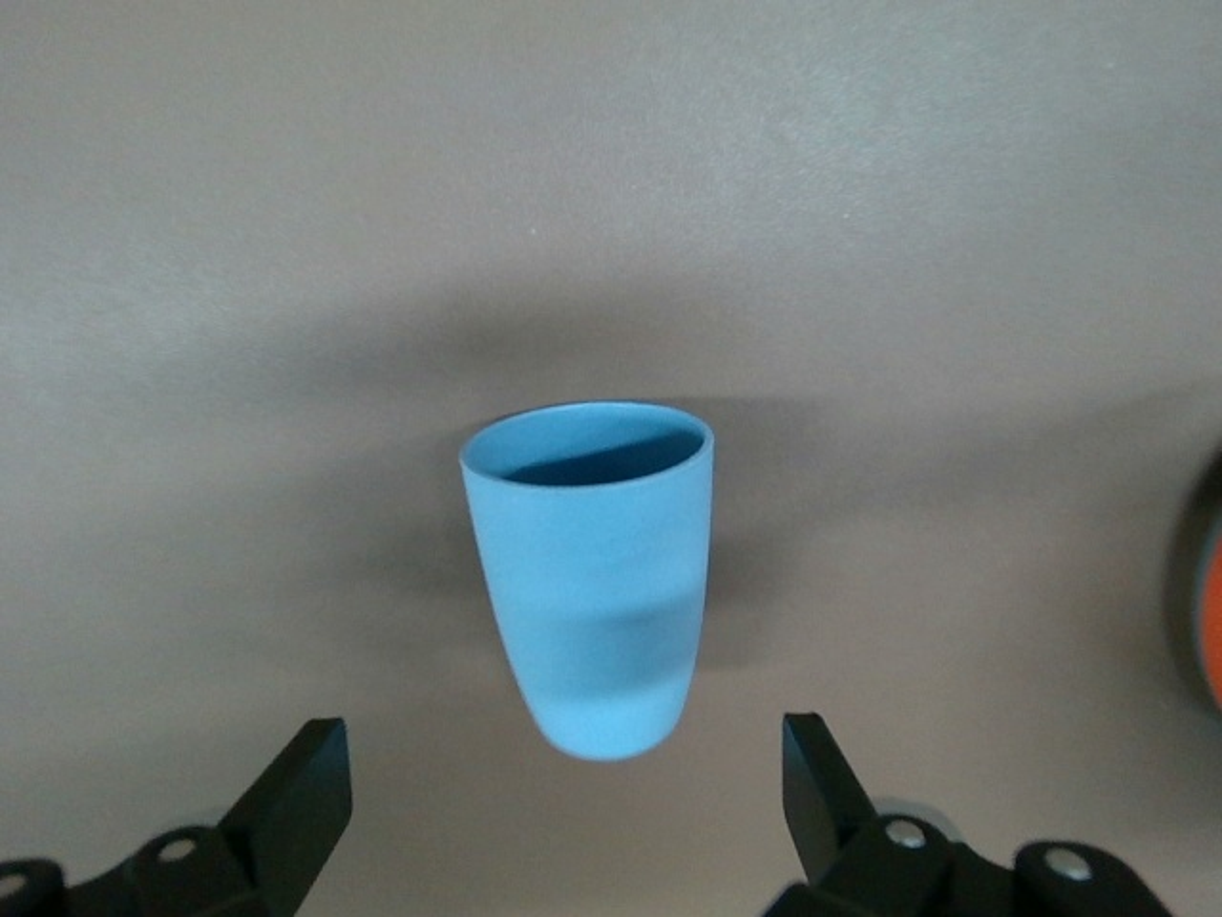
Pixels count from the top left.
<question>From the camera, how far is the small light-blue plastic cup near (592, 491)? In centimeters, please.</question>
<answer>I'd say 20.3 cm.</answer>
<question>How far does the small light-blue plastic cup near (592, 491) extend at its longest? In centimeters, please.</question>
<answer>It's 12.1 cm long.</answer>
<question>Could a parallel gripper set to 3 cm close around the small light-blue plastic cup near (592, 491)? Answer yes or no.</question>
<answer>No.</answer>
